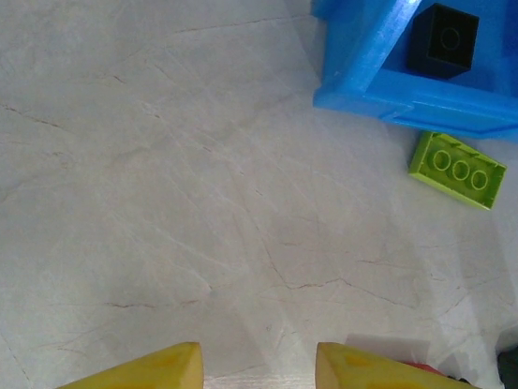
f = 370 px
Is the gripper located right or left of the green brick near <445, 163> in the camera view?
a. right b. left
b
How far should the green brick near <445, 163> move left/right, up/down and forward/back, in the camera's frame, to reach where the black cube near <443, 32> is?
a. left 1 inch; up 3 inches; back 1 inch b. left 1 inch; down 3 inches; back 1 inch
a
